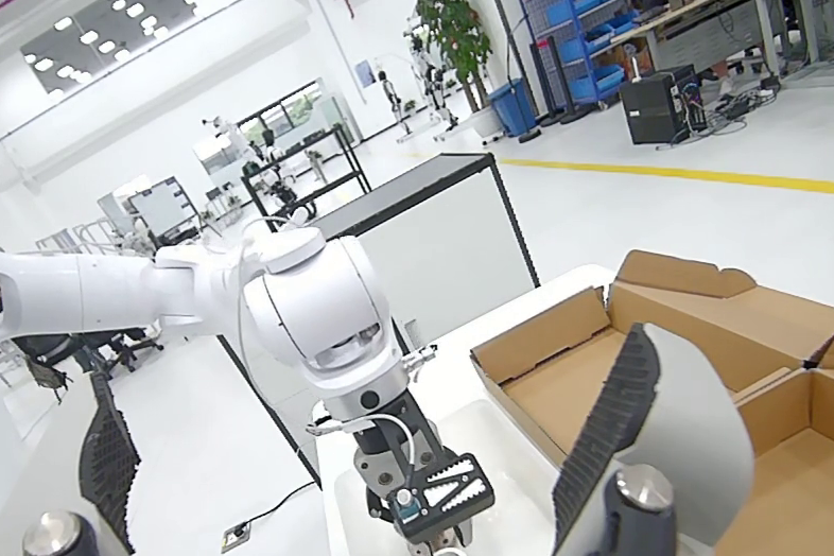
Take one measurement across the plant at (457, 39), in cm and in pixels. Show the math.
Physical span ≈ 49.1 cm
Endpoints: (437, 52), (481, 25)
Apparent span = √((481 − 437)² + (52 − 25)²) = 52 px
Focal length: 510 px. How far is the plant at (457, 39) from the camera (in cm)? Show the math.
Depth = focal length × physical span / apparent span = 510 × 49.1 / 52 = 481.6 cm
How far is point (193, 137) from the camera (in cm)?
632.9
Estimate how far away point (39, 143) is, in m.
6.140
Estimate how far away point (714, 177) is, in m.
2.673
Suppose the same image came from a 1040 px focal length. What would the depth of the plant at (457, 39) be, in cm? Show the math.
Depth = focal length × physical span / apparent span = 1040 × 49.1 / 52 = 982.0 cm
